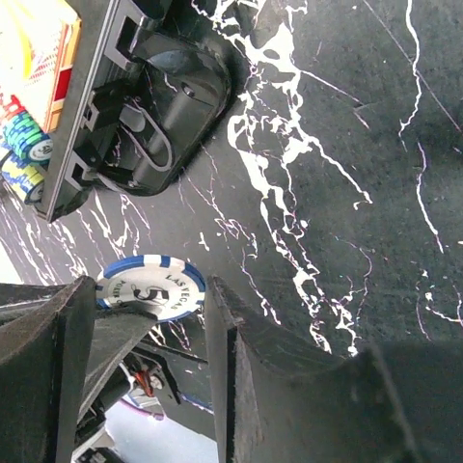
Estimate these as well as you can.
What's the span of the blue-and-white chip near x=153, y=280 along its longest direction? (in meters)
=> 0.039
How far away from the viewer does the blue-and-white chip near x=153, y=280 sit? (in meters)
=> 0.148
